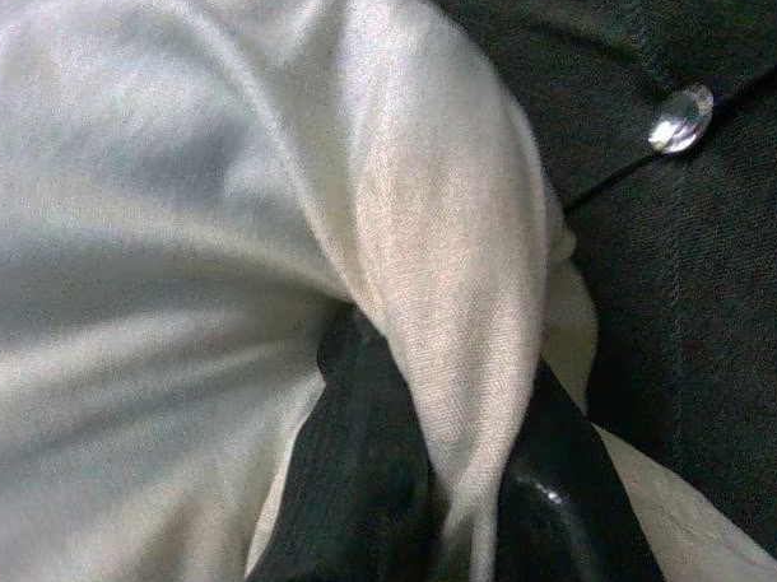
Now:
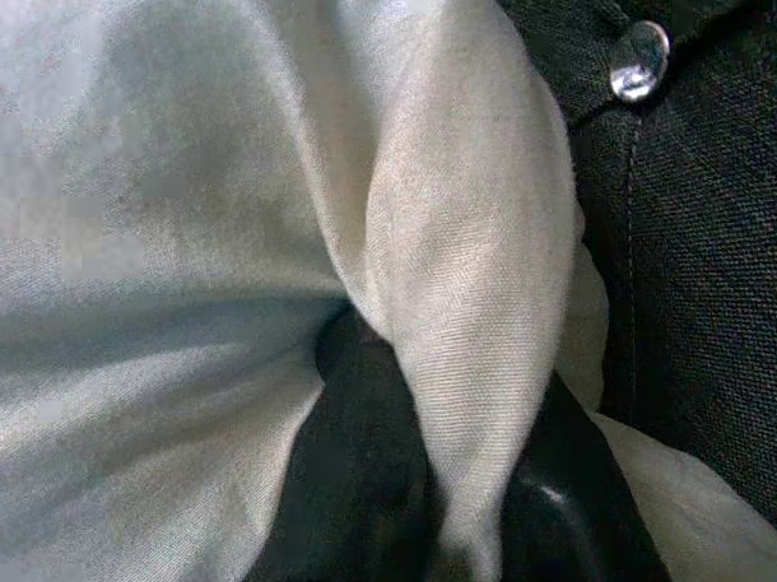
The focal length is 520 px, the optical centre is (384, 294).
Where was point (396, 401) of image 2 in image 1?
on the gripper
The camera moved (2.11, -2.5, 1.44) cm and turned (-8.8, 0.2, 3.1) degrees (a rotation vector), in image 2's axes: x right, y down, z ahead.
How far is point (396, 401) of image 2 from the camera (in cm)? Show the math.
In image 1: it moves with the camera, so can't triangulate
Estimated depth: about 6.2 cm
